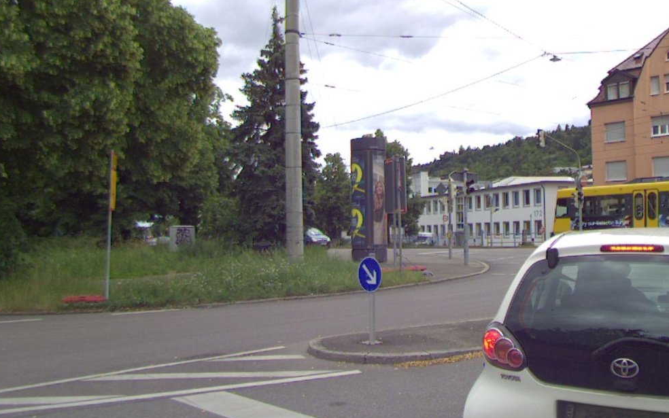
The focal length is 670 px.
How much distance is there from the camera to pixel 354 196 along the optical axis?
26.7m

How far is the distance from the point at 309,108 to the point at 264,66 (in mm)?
3086

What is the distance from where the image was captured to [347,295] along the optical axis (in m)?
14.8

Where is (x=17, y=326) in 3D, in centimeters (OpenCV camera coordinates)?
(-490, 176, 1097)

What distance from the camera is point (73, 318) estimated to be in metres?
12.4

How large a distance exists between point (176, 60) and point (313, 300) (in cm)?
863

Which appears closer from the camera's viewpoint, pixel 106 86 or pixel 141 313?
pixel 141 313

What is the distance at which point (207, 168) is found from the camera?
3881 centimetres

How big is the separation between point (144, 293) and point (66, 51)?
5611mm

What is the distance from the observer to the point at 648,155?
5192 centimetres

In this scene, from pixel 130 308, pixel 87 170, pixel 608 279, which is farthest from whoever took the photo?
pixel 87 170

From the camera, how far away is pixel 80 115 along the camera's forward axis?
635 inches

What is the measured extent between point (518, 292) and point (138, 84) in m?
17.2

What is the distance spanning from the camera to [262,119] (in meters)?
32.3

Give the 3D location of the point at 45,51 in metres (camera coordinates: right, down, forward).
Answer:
(-6.48, -3.43, 15.84)

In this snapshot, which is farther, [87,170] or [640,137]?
[640,137]

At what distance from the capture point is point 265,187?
31715 millimetres

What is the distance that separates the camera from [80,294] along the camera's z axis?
15766 millimetres

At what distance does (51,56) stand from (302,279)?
7.66m

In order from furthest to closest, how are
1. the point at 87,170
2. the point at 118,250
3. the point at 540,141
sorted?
the point at 540,141 → the point at 118,250 → the point at 87,170

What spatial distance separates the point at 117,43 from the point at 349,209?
42.2 feet

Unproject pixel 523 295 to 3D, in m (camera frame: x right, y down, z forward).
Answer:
(1.06, 0.47, 3.64)

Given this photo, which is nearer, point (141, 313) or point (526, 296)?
point (526, 296)
